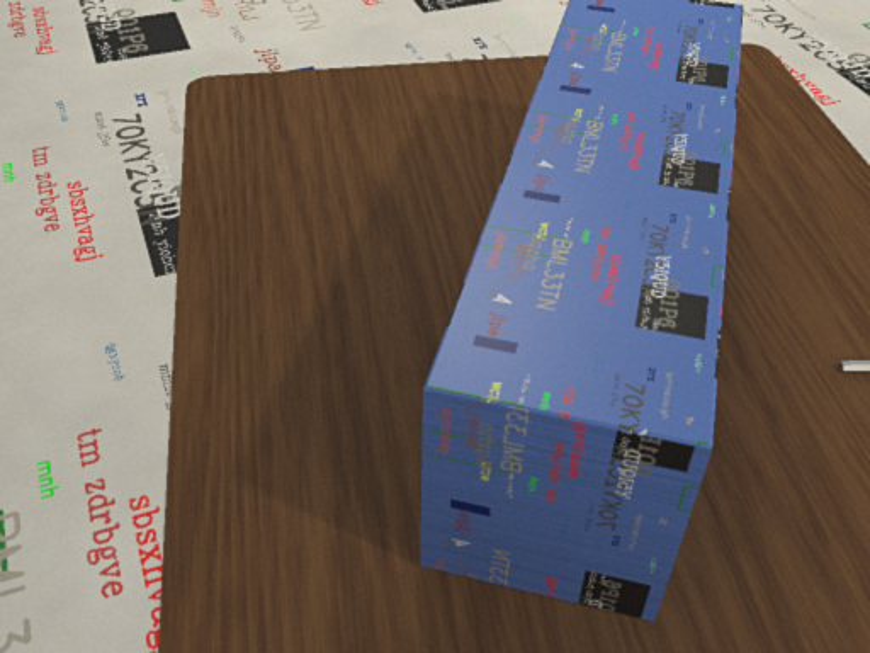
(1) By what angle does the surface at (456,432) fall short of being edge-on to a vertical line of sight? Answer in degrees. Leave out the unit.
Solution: 0
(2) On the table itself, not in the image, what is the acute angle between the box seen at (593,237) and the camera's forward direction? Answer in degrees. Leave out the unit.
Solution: 14
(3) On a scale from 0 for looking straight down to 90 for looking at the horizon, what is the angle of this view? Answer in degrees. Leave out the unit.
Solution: 47
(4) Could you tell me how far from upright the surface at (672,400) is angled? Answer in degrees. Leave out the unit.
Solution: 90
